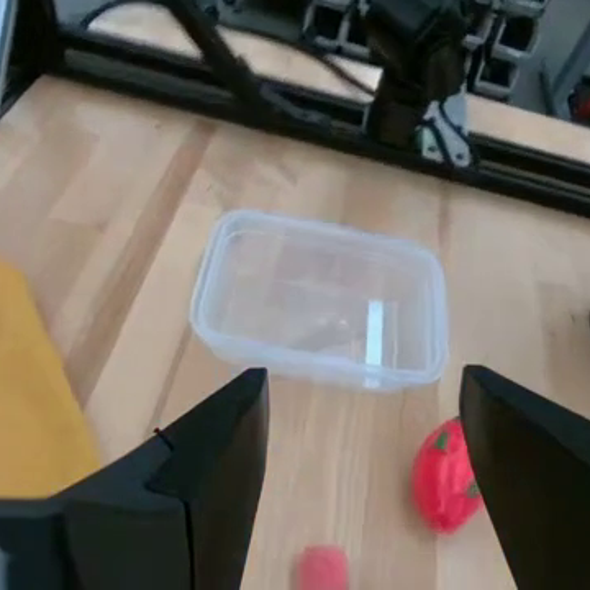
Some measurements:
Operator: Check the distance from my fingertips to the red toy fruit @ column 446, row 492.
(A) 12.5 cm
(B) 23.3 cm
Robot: B
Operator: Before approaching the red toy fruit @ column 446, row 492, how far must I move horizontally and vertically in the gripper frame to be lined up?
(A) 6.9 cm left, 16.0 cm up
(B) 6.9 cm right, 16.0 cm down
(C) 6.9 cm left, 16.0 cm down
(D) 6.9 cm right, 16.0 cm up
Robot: B
